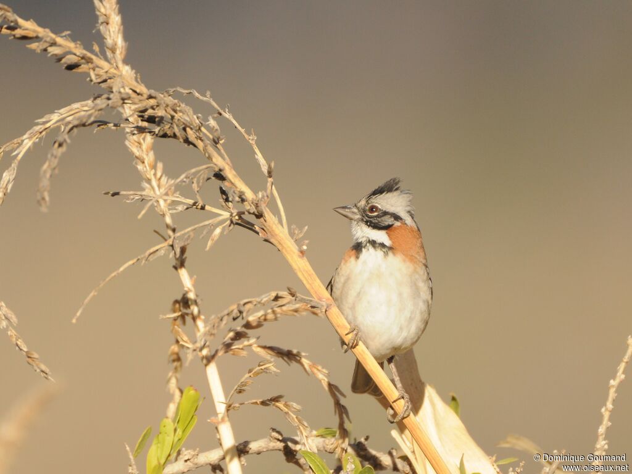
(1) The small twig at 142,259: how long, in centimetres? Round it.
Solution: I'd guess 8 centimeters.
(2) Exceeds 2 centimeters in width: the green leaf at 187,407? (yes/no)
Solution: No
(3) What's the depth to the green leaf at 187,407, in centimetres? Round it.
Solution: About 51 centimeters from the camera.
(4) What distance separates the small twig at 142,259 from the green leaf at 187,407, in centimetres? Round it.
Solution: Looks like 7 centimeters.
